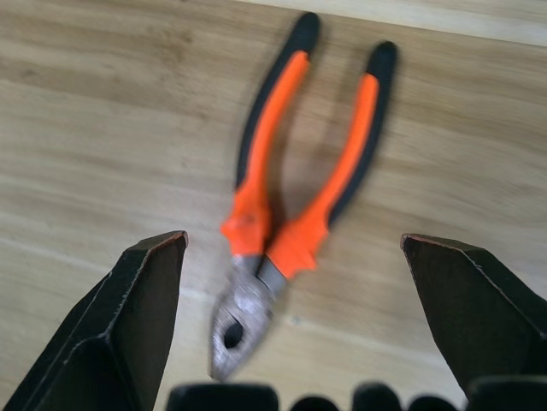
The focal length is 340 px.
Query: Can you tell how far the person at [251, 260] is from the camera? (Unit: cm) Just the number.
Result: No person visible
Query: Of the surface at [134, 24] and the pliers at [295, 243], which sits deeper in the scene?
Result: surface at [134, 24]
